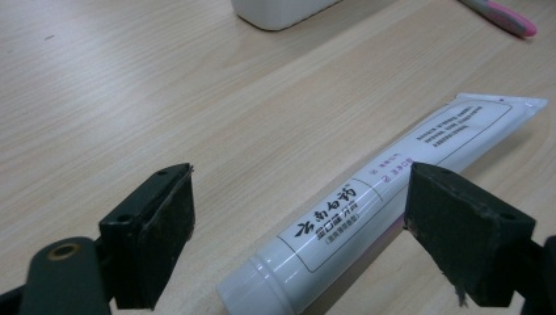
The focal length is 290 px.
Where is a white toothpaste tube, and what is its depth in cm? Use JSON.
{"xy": [298, 264], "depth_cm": 10.8}
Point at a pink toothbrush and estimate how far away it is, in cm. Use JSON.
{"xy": [522, 24], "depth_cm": 23.3}
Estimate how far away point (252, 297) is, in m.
0.103
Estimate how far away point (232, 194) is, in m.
0.156
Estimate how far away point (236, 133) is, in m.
0.182
